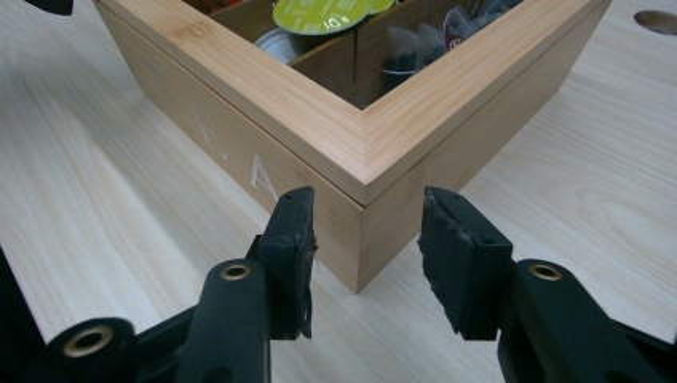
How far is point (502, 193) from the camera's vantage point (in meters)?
0.207

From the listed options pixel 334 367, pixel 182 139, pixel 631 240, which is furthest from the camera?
pixel 182 139

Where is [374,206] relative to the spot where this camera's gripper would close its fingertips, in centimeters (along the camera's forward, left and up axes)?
(0.4, -0.3, 0.1)

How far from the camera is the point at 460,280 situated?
7.5 cm

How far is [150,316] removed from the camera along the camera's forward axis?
16.5 centimetres

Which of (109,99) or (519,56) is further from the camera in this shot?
(109,99)

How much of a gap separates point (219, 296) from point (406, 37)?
0.606 ft

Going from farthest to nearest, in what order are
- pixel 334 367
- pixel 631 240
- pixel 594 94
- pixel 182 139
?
1. pixel 594 94
2. pixel 182 139
3. pixel 631 240
4. pixel 334 367

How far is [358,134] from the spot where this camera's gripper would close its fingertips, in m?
0.025

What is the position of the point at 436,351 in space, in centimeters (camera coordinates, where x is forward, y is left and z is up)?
(15.4, -4.4, -7.2)

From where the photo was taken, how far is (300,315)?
76mm

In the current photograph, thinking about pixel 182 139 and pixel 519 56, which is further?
pixel 182 139

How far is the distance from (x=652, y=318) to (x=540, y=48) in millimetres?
136

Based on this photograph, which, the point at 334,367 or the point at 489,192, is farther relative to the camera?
the point at 489,192

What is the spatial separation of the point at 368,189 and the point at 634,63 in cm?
32.1

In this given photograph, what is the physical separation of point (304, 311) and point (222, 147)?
137mm

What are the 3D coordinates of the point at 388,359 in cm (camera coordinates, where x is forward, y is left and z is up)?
(15.2, -2.2, -7.4)

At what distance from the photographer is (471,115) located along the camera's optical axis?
0.138 metres

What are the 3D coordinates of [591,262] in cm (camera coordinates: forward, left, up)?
(17.9, -13.2, -3.7)

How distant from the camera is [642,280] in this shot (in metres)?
0.173

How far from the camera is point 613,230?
0.191 meters

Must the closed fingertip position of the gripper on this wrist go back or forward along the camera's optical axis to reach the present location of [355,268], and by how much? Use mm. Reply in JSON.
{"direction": "forward", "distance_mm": 36}

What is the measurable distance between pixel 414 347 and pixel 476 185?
0.105 metres

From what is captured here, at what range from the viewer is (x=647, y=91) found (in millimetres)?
265

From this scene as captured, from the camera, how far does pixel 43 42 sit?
1.056ft

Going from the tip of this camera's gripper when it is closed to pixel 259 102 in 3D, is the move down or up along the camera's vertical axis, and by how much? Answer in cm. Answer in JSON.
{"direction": "up", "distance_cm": 3.8}

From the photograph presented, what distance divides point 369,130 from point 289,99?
32 mm
